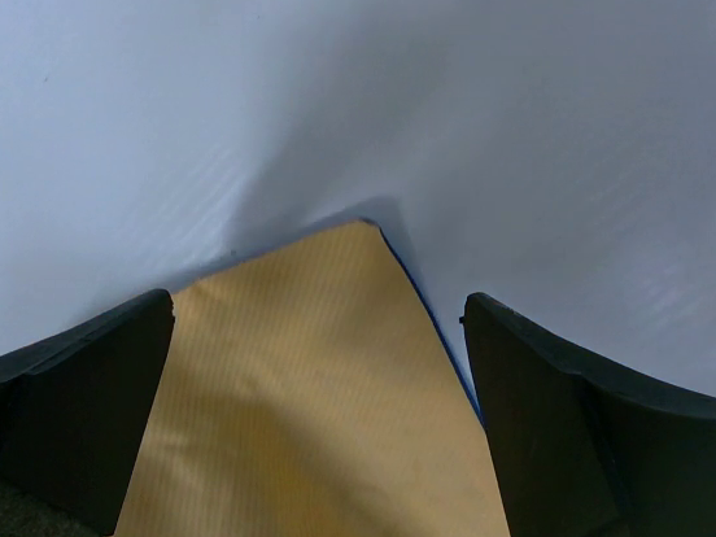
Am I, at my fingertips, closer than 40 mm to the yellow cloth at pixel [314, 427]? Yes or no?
No.
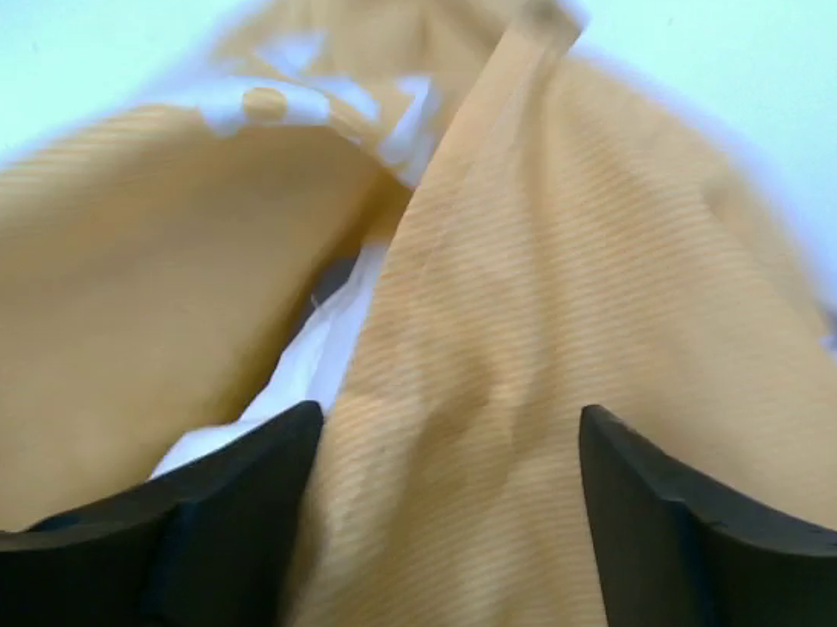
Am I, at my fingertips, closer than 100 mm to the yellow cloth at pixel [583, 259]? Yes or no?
Yes.
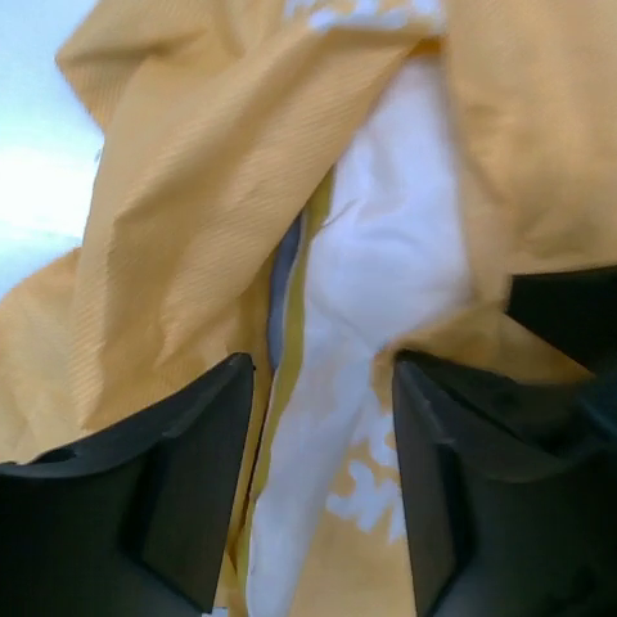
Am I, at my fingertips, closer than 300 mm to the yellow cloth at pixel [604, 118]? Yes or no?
Yes.
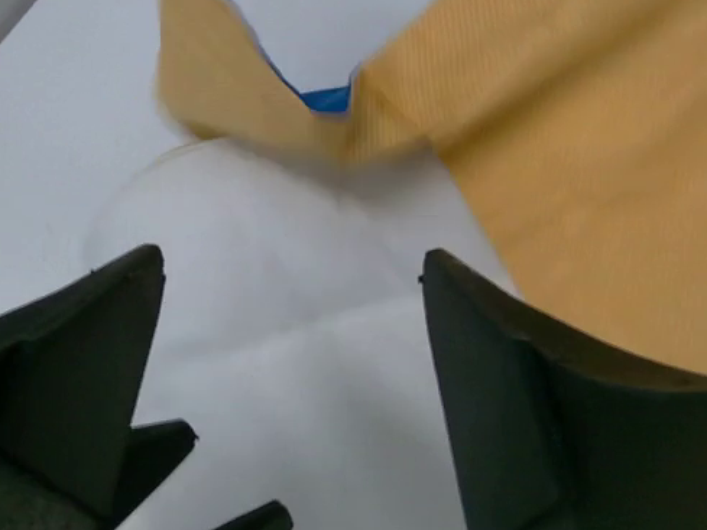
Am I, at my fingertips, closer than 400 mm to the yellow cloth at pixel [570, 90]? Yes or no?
Yes.
